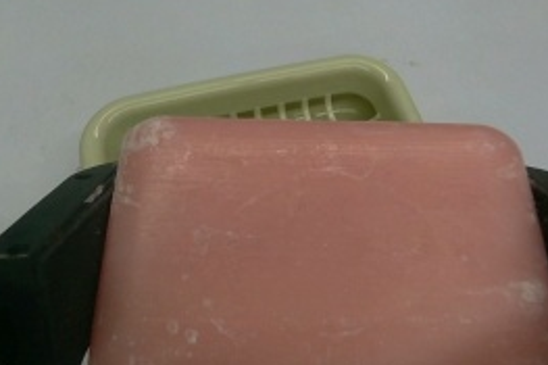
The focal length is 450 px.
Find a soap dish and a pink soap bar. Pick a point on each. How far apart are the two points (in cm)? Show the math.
Soap dish: pixel (344, 88), depth ≈ 18.1 cm
Pink soap bar: pixel (326, 280), depth ≈ 6.4 cm
Offset in the image plane ≈ 5.1 cm
Depth offset = 18.1 - 6.4 = 11.7 cm
Distance = √(offset in the image plane² + depth offset²) = √(5.1² + 11.7²) = 12.8 cm
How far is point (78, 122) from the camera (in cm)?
20.0
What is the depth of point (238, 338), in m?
0.061
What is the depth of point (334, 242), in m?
0.066
